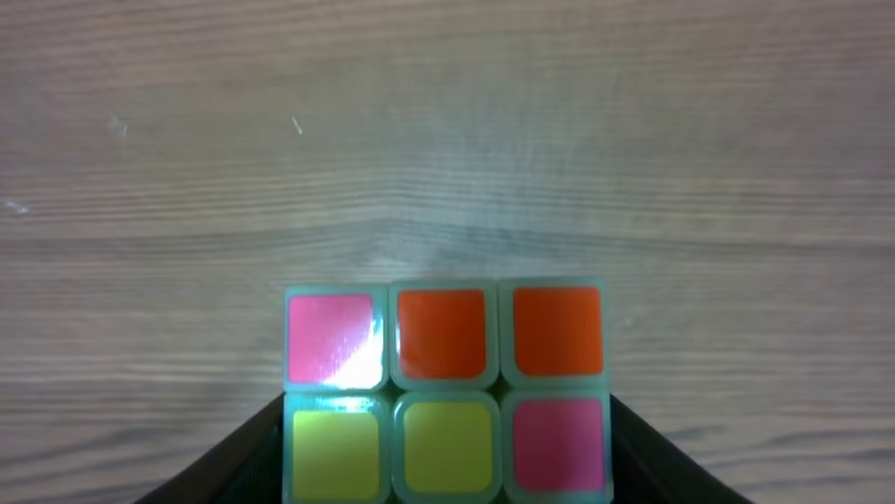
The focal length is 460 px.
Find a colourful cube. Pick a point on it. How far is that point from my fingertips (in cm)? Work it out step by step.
Where the fingertips would meet: pixel (442, 417), depth: about 9.5 cm
Colourful cube: pixel (445, 455), depth: about 7.4 cm
Forward = object depth - fingertip depth = 7.4 - 9.5 = -2.1 cm
Right of the fingertips: about 0.1 cm
Down from the fingertips: about -0.1 cm
Total distance = sqrt(forward^2 + right^2 + down^2) = sqrt((-2.1)^2 + 0.1^2 + (-0.1)^2) = 2.1 cm
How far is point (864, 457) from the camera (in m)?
0.206
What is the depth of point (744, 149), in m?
0.226
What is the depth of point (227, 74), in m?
0.238
